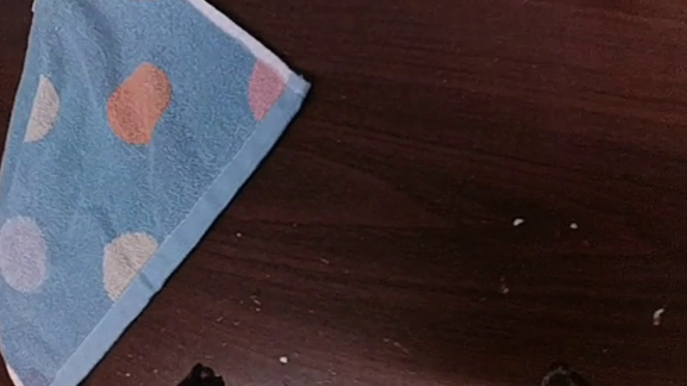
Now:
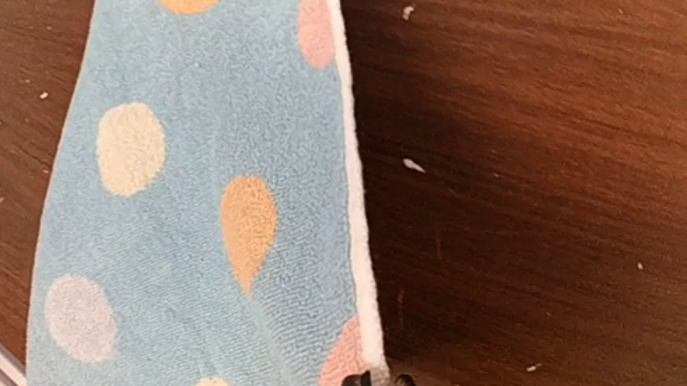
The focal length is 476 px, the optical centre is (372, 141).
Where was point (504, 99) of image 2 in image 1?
out of view
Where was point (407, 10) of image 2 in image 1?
[657, 314]
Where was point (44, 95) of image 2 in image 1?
out of view
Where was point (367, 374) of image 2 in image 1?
on the gripper
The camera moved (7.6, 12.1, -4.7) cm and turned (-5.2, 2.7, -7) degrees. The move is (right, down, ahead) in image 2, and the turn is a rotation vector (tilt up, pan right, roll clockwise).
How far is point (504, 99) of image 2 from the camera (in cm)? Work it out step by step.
In image 1: out of view, so can't triangulate
Depth by eye ≈ 18.8 cm
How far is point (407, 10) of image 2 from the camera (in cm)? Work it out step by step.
In image 1: (657, 314)
Lens distortion: too large to triangulate
Depth by eye ≈ 20.5 cm
